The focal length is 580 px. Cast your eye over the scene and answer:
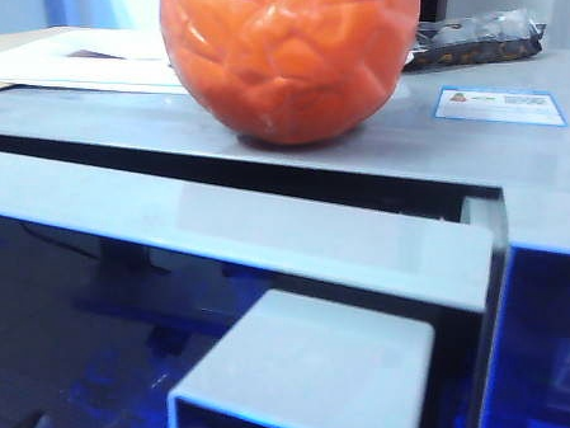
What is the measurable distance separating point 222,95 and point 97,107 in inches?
4.01

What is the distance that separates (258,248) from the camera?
0.124 metres

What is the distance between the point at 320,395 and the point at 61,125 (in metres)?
0.158

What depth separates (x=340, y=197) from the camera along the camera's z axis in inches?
6.36

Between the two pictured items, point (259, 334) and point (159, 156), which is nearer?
point (259, 334)

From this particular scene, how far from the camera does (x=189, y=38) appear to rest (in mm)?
146

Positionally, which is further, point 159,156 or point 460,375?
point 159,156

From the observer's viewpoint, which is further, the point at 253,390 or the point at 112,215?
the point at 112,215

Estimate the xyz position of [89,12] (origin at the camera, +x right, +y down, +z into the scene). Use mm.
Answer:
(-267, -276, 776)

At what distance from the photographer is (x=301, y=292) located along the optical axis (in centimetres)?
11.7

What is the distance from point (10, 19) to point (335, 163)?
623 millimetres

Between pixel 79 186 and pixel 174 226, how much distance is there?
4.1cm

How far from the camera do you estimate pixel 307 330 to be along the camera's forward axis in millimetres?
104

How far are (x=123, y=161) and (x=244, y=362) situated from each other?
106mm

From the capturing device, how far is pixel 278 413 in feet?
0.280

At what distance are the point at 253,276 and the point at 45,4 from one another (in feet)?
2.296

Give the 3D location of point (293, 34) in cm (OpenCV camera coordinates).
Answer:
(0.2, -4.3, 13.8)

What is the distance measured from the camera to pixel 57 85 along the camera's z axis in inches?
10.42

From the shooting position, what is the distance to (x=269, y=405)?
87mm

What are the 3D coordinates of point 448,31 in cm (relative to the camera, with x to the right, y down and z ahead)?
(9.1, -10.2, 32.2)

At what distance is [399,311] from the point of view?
0.360 feet
